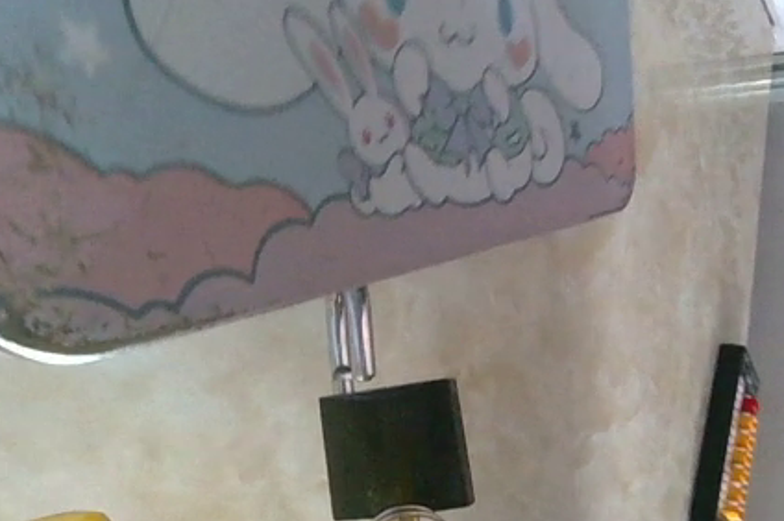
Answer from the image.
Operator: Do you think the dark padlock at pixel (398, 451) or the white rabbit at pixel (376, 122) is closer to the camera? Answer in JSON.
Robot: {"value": "white rabbit"}
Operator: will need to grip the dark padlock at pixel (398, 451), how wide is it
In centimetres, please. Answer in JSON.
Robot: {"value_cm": 3.1}
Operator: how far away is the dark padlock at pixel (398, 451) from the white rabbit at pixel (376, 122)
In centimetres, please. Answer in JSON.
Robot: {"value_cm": 7.6}
